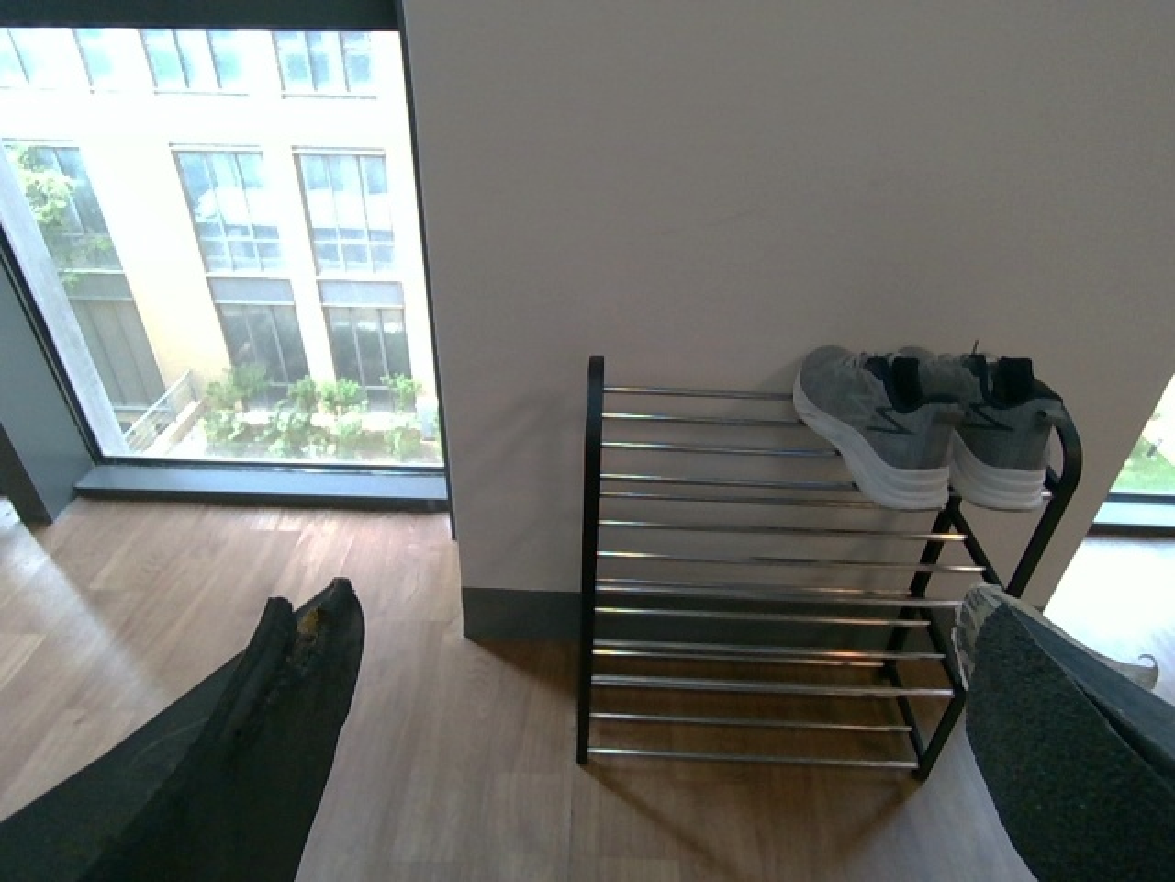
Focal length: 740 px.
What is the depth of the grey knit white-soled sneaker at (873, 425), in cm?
72.3
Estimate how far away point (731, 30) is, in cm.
63.6
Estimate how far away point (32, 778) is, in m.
0.929
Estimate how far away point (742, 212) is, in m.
0.718
